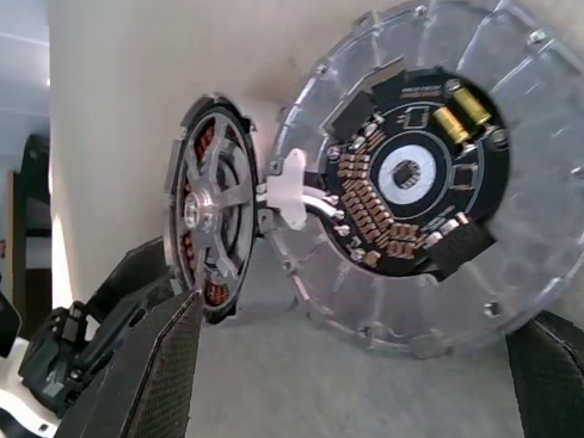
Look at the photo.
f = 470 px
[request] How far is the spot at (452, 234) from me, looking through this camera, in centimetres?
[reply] 9.4 centimetres
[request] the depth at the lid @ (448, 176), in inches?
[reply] 4.0 inches
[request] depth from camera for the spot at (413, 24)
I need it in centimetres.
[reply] 10.9 centimetres
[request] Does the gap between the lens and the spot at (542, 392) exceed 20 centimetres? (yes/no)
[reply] No
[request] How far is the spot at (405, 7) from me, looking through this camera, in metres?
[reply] 0.106 metres
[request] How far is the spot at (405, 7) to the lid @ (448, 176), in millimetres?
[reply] 39 millimetres
